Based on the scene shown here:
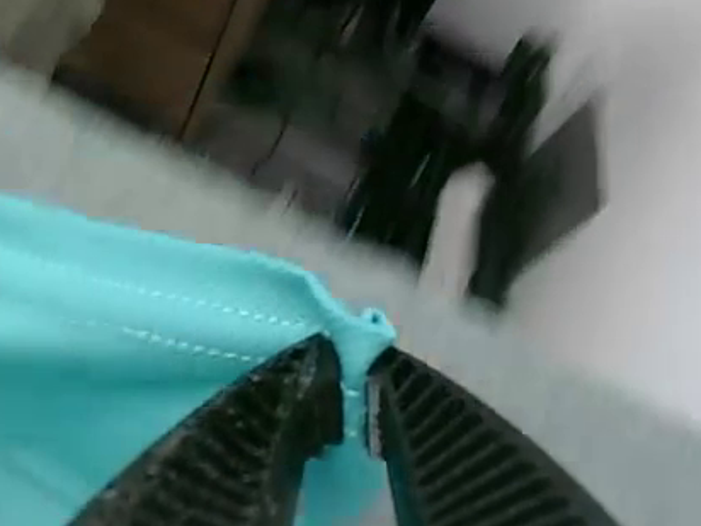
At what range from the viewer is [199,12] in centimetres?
105.7

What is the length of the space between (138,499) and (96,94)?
1.186 meters

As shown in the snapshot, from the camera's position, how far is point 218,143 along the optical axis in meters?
1.291

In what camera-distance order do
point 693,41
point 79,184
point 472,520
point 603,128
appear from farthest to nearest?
point 603,128 → point 693,41 → point 79,184 → point 472,520

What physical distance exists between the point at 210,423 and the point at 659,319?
759 mm

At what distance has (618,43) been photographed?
1.147 m

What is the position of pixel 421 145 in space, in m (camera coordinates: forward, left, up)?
(1.238, -0.114, 0.190)

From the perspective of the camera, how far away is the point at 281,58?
1382 mm

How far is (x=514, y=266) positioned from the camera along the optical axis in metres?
1.119

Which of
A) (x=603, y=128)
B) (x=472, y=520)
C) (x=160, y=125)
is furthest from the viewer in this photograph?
(x=160, y=125)

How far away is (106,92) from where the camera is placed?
119.0 centimetres

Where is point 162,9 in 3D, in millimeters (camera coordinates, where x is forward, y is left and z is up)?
(1059, 254, 344)

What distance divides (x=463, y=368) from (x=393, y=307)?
4.9 cm

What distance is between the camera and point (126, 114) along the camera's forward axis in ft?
3.957

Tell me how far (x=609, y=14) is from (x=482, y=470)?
1260mm

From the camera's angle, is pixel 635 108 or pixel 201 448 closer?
pixel 201 448

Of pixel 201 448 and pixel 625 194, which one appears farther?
pixel 625 194

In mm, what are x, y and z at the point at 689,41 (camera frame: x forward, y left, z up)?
(946, -430, 280)

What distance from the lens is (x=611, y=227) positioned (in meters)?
0.949

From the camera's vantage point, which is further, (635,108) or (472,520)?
(635,108)

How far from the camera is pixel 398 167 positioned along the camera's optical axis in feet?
3.987

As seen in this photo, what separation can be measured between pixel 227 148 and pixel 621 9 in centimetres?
67.7

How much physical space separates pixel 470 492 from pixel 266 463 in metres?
0.026
